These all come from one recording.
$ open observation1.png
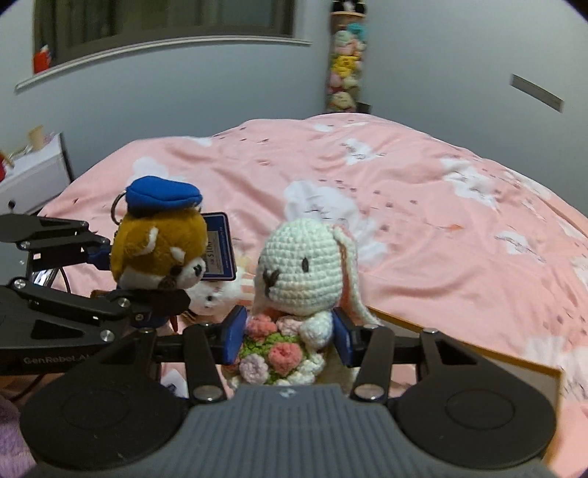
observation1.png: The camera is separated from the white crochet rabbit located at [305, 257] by one hundred twenty-three millimetres.
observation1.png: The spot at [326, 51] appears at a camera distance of one thousand nine hundred nine millimetres.
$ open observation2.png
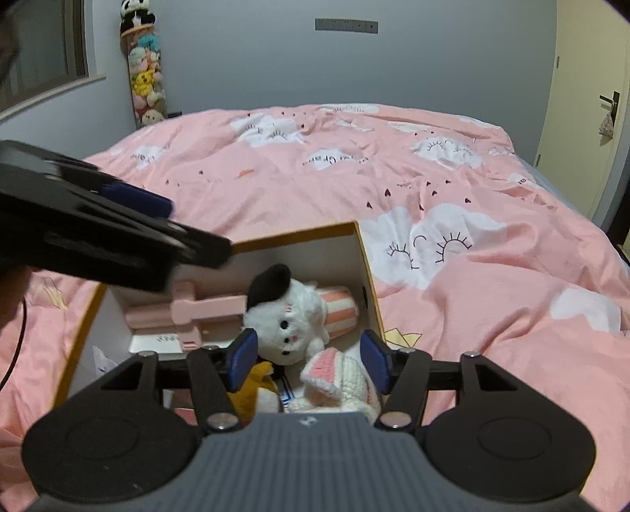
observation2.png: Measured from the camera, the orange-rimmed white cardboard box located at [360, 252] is two hundred forty-four millimetres away.
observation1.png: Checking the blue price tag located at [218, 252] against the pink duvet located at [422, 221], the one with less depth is the blue price tag.
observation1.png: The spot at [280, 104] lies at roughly one thousand eight hundred ninety-eight millimetres from the camera.
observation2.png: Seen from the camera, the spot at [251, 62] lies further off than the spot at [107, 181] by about one thousand six hundred twelve millimetres.
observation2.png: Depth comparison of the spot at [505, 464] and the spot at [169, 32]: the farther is the spot at [169, 32].
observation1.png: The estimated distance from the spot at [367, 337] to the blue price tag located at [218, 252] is one hundred sixteen millimetres.
